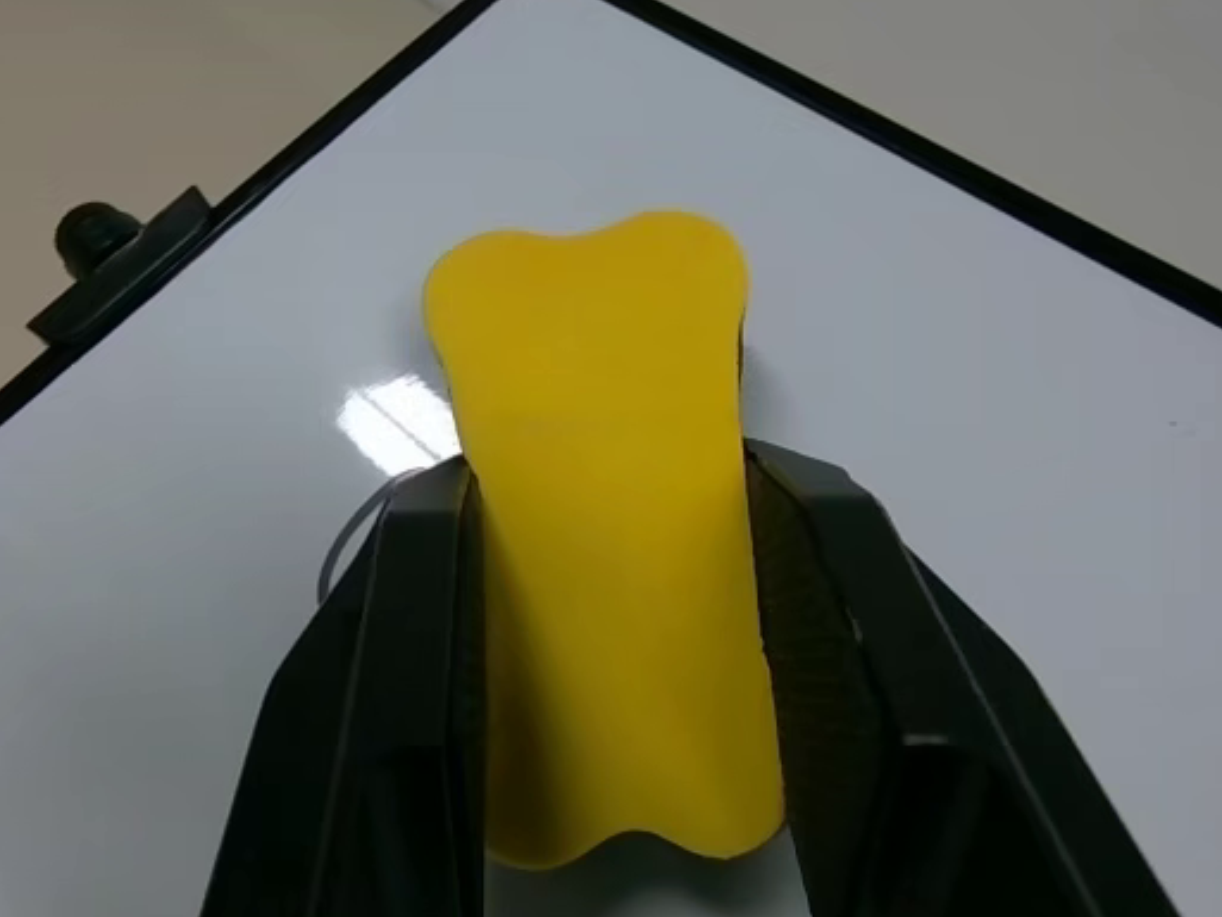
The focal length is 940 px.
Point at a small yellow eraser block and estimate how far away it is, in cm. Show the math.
Position in the image: (589, 348)
Edges: (580, 236), (624, 830)
Span in pixels = sqrt((624 - 580)^2 + (830 - 236)^2) = 596 px
Physical span ≈ 6.2 cm
Depth = focal length * physical span / span in pixels = 940 * 6.2 / 596 = 9.8 cm
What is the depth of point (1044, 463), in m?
0.110
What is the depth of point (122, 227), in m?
0.144
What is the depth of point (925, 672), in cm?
6.5
